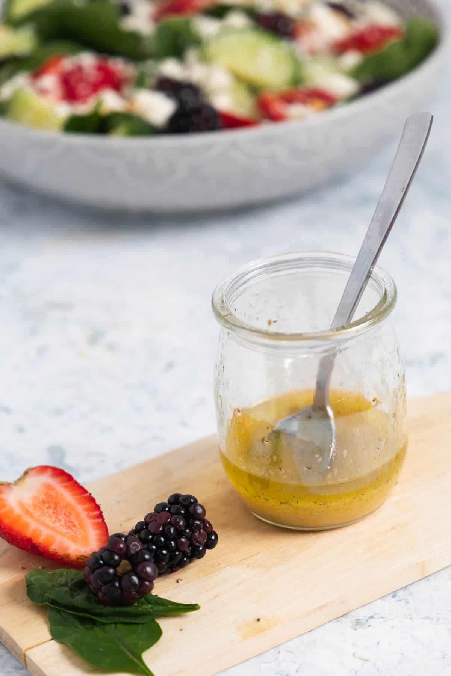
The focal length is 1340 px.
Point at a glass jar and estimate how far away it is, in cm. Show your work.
Position in the image: (285, 385)
Edges: (291, 255), (324, 527)
Apparent span = √((324 − 291)² + (527 − 255)²) = 274 px
Actual span ≈ 9.4 cm
Distance from the camera = focal length × actual span ÷ apparent span = 1340 × 9.4 ÷ 274 = 46.0 cm
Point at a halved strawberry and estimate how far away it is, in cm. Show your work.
Position in the image: (291, 97)
Edges: (258, 106), (335, 97)
Apparent span = √((335 − 258)² + (106 − 97)²) = 78 px
Actual span ≈ 4.1 cm
Distance from the camera = focal length × actual span ÷ apparent span = 1340 × 4.1 ÷ 78 = 70.4 cm
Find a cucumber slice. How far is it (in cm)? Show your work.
Position in the image: (255, 57)
Edges: (208, 42), (298, 72)
Apparent span = √((298 − 208)² + (72 − 42)²) = 95 px
Actual span ≈ 5.3 cm
Distance from the camera = focal length × actual span ÷ apparent span = 1340 × 5.3 ÷ 95 = 74.8 cm
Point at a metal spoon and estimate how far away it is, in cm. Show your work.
Position in the image: (371, 248)
Edges: (301, 451), (423, 113)
Apparent span = √((423 − 301)² + (451 − 113)²) = 359 px
Actual span ≈ 12.1 cm
Distance from the camera = focal length × actual span ÷ apparent span = 1340 × 12.1 ÷ 359 = 45.2 cm
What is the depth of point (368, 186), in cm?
73.9
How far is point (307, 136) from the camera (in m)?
0.649
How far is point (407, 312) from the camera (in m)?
0.612
